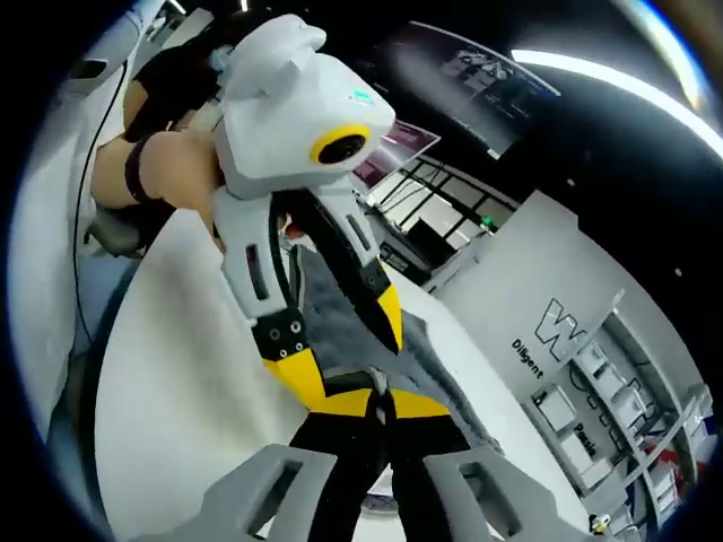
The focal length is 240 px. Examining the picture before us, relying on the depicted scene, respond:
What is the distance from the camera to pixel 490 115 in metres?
0.442

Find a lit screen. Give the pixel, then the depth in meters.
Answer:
(394, 147), 0.559 meters

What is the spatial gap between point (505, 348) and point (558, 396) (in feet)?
3.081

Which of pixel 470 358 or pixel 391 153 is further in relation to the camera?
pixel 470 358

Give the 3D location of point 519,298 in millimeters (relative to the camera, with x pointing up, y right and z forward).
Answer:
(-205, 1706, 2435)

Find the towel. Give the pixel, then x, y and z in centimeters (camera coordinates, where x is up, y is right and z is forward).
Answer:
(321,299), at (-2.4, -6.8, 30.6)

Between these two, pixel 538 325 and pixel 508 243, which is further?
pixel 508 243

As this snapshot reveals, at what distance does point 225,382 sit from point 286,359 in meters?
0.068

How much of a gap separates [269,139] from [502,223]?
4152 mm

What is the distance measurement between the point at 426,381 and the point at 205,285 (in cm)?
31.4

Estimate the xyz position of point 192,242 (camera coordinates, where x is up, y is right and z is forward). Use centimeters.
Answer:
(4.0, -18.7, 19.3)

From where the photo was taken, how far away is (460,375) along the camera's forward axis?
52.3 cm

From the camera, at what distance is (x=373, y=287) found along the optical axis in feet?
0.482

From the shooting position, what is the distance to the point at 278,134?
0.233 feet

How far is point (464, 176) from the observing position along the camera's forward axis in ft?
13.746

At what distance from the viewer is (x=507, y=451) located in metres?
0.362

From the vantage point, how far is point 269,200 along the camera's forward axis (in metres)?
0.105

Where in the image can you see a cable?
(76, 226)

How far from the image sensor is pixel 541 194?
249.2cm
